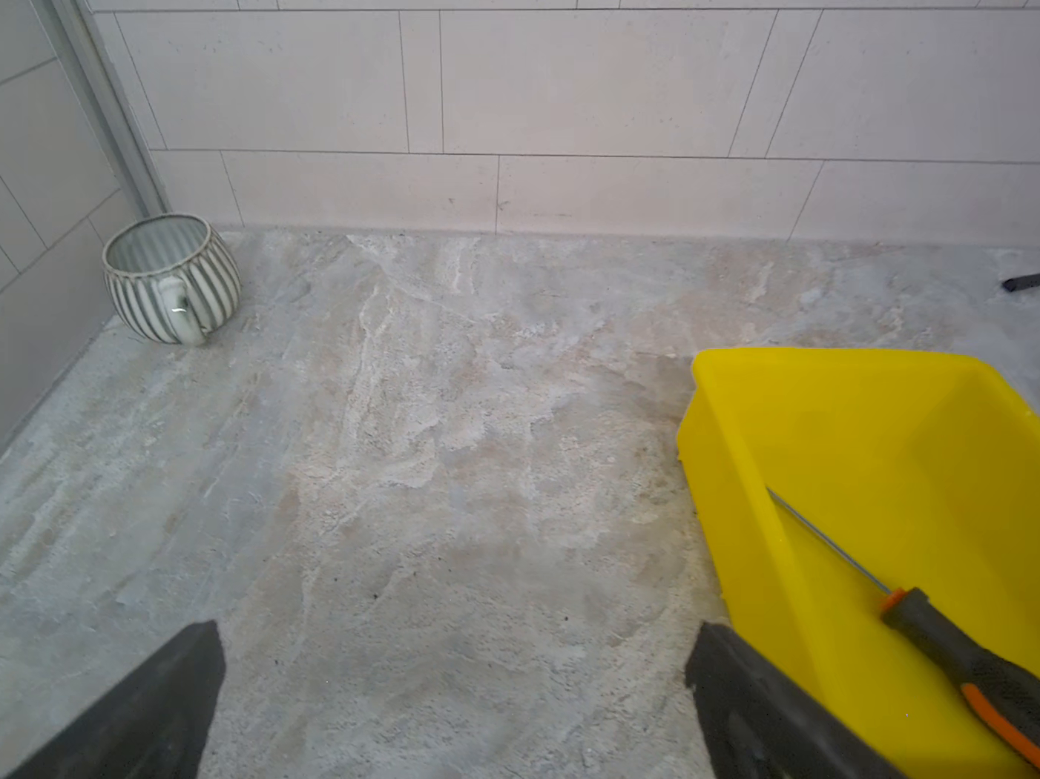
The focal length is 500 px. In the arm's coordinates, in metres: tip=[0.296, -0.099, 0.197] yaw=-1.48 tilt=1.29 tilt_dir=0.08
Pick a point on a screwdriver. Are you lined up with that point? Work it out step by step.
Screwdriver: at (1015, 703)
Going straight down, the gripper lands: below the image
Error right in the image ≈ 0.262 m
Error up in the image ≈ 0.027 m
Image right, in the arm's axes = (cos(yaw), sin(yaw)) = (cos(-1.48), sin(-1.48)) = (0.091, -0.996)
Image up, in the arm's axes = (-sin(yaw), cos(yaw)) = (0.996, 0.091)
Move = error right × image right + error up × image up = 0.262 × (0.091, -0.996) + 0.027 × (0.996, 0.091) = (0.051, -0.258) m
Target = tip + move = (0.296, -0.099) + (0.051, -0.258) = (0.347, -0.357) m
Distance to move = √(0.051² + (-0.258)²) = 0.263 m
Lined up (within 0.02 m)? 0.263 ≥ 0.02, so no
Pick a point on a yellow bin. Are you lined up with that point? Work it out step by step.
Yellow bin: at (897, 443)
Going straight down, the gripper lands: below the image
Error right in the image ≈ 0.305 m
Error up in the image ≈ 0.171 m
Image right, in the arm's axes = (cos(yaw), sin(yaw)) = (cos(-1.48), sin(-1.48)) = (0.091, -0.996)
Image up, in the arm's axes = (-sin(yaw), cos(yaw)) = (0.996, 0.091)
Move = error right × image right + error up × image up = 0.305 × (0.091, -0.996) + 0.171 × (0.996, 0.091) = (0.198, -0.288) m
Target = tip + move = (0.296, -0.099) + (0.198, -0.288) = (0.494, -0.387) m
Distance to move = √(0.198² + (-0.288)²) = 0.349 m
Lined up (within 0.02 m)? 0.349 ≥ 0.02, so no
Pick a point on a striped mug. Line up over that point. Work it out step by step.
Striped mug: at (170, 270)
Going straight down, the gripper lands: below the image
Error right in the image ≈ -0.218 m
Error up in the image ≈ 0.287 m
Image right, in the arm's axes = (cos(yaw), sin(yaw)) = (cos(-1.48), sin(-1.48)) = (0.091, -0.996)
Image up, in the arm's axes = (-sin(yaw), cos(yaw)) = (0.996, 0.091)
Move = error right × image right + error up × image up = -0.218 × (0.091, -0.996) + 0.287 × (0.996, 0.091) = (0.266, 0.243) m
Target = tip + move = (0.296, -0.099) + (0.266, 0.243) = (0.562, 0.144) m
Distance to move = √(0.266² + 0.243²) = 0.360 m
Already lined up (within 0.02 m)? 0.360 ≥ 0.02, so no
